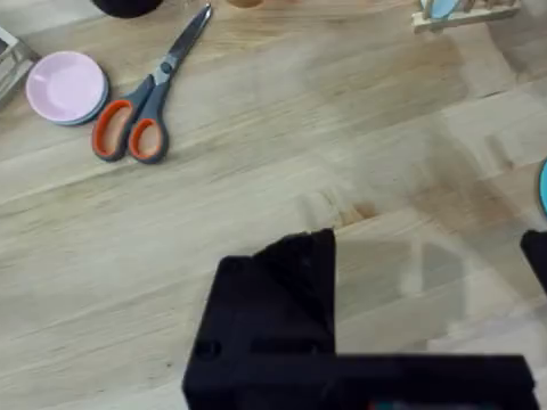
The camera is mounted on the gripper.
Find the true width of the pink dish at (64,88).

It's about 8.6 cm across.

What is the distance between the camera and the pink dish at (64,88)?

I'd say 44.6 cm.

